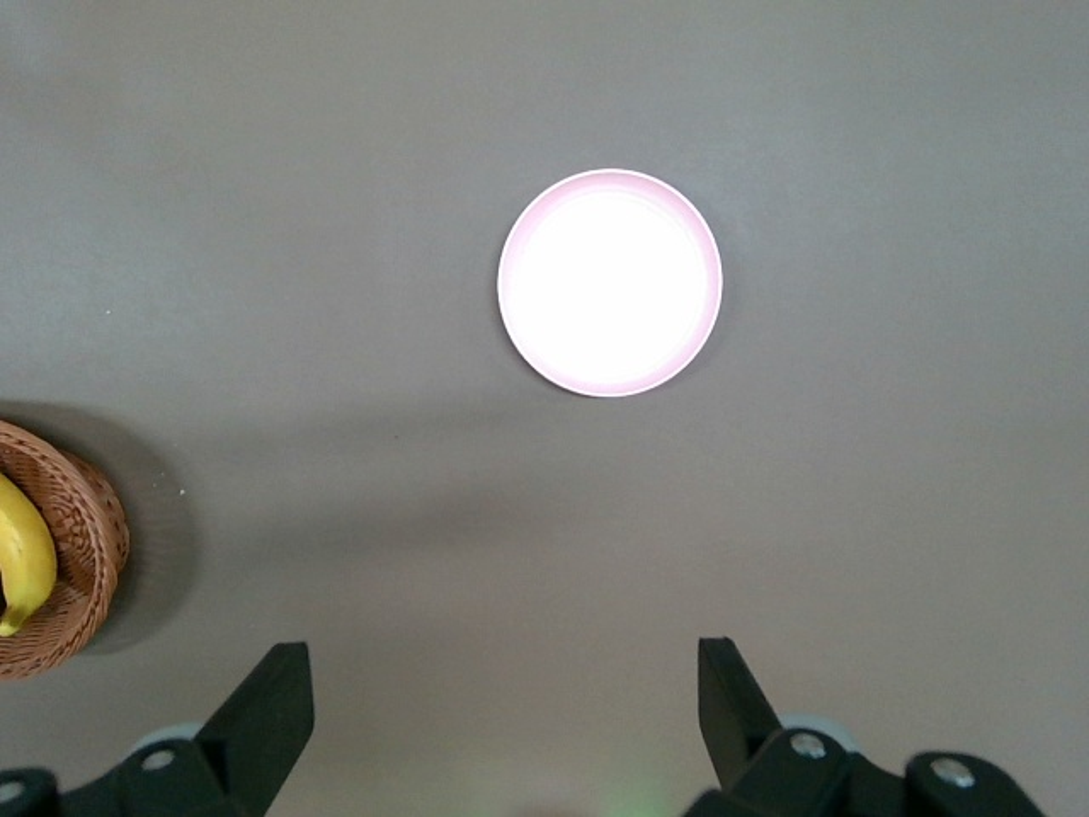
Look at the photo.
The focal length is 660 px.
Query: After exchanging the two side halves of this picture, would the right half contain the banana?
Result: Yes
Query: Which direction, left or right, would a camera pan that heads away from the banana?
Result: Right
